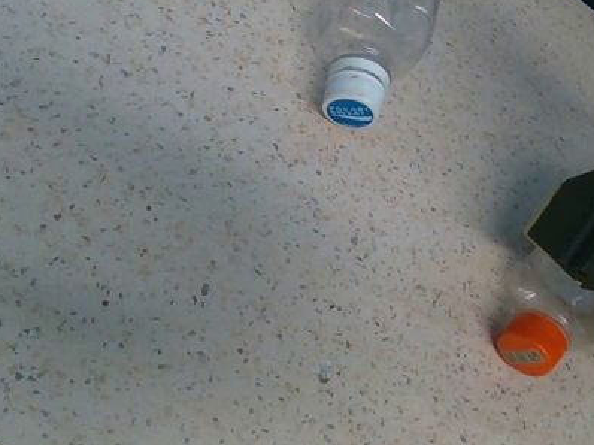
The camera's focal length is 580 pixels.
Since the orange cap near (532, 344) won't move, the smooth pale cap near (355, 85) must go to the right in the image to meet it.
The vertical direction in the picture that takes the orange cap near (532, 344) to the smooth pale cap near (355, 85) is up.
